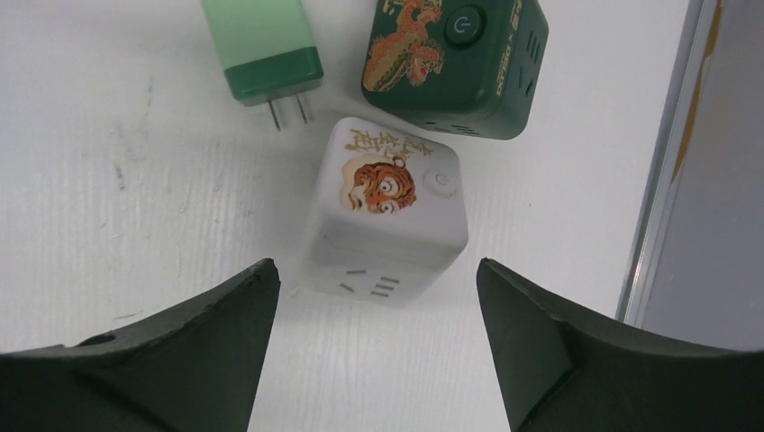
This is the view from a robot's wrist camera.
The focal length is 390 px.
| distance from fingertips to the tiger-printed plug @ [386, 229] | 0.020 m |
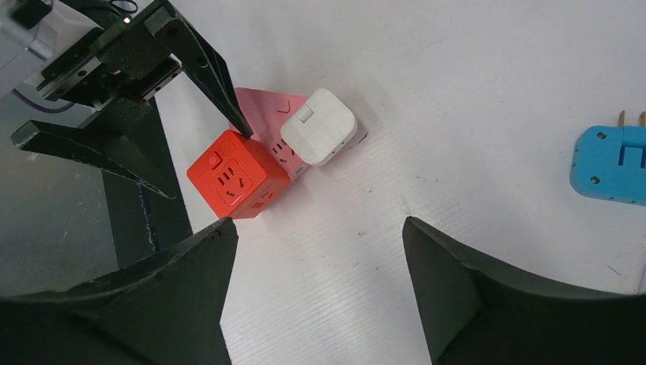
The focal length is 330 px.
| distance from fingertips to the red cube socket @ [238, 178] | 0.152 m |
